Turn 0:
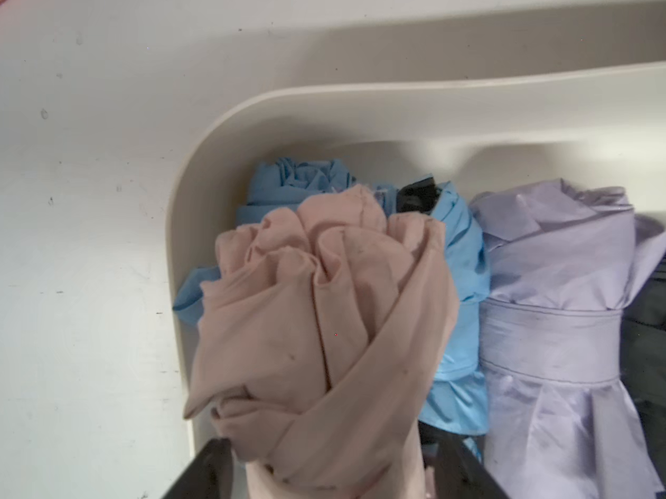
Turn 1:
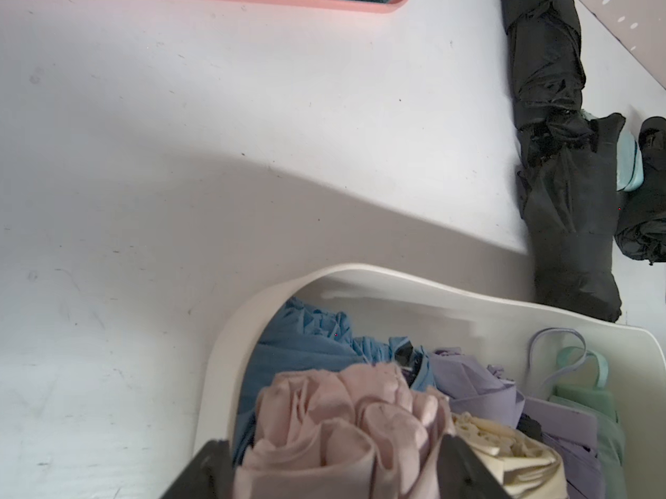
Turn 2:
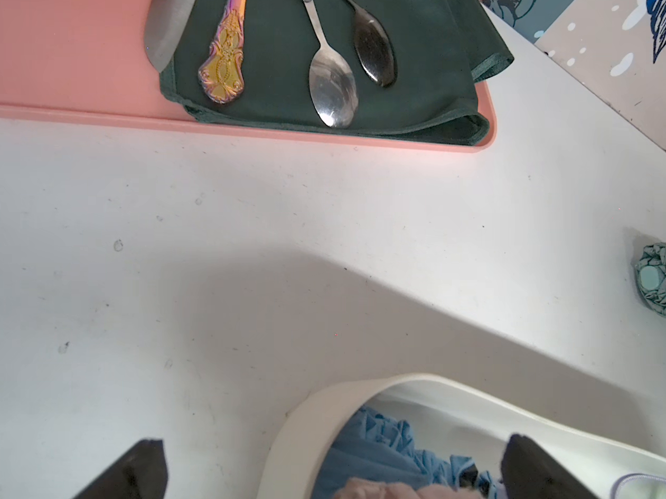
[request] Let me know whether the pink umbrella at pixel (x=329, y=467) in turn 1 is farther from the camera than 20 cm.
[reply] no
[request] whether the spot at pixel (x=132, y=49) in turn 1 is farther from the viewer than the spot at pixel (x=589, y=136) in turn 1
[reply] no
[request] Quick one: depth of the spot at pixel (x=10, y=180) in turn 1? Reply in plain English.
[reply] 14.9 cm, roughly.
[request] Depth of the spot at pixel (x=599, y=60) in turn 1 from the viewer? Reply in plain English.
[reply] Its depth is about 45.6 cm.
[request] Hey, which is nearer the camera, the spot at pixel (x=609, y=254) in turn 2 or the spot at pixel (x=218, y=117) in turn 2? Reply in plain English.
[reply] The spot at pixel (x=218, y=117) in turn 2 is closer.
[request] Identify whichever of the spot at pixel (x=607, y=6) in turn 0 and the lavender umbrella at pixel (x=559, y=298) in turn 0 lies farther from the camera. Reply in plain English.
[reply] The more distant is the spot at pixel (x=607, y=6) in turn 0.
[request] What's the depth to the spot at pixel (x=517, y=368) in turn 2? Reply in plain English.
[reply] Around 26.4 cm.
